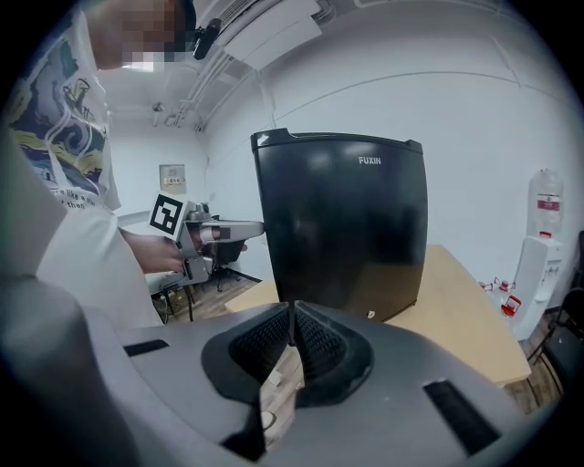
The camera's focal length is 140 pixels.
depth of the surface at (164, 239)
approximately 0.19 m

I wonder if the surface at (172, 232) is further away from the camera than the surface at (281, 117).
no

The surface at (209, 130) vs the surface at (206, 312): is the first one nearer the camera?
no

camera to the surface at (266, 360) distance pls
approximately 0.07 m

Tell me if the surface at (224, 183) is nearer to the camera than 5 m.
yes

